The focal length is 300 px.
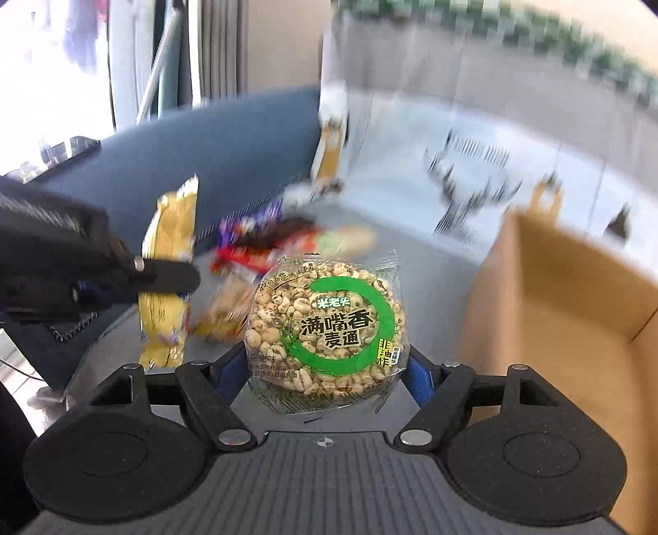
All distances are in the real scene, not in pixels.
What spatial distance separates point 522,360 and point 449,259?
19.3 centimetres

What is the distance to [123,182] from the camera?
0.24 meters

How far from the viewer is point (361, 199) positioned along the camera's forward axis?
0.53 meters

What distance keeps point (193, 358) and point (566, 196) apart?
0.62 m

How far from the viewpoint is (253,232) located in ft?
1.29

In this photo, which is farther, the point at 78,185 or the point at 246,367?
the point at 78,185

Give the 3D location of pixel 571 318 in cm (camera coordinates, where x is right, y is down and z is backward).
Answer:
(31.4, 5.5, -29.7)

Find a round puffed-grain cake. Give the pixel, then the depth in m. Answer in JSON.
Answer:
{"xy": [327, 325], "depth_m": 0.115}

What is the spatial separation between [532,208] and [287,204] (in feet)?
1.43

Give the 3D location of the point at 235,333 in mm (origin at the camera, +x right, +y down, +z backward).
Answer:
(-79, 51, -261)

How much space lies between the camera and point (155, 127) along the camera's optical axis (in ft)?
0.97

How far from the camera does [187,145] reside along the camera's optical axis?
12.17 inches

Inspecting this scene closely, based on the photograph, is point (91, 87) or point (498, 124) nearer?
point (498, 124)

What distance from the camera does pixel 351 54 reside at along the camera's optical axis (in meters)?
0.50

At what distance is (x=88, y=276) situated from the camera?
97 mm

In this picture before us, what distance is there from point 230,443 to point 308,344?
0.201 feet

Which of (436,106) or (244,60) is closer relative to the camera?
(436,106)

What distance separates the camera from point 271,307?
4.75 inches
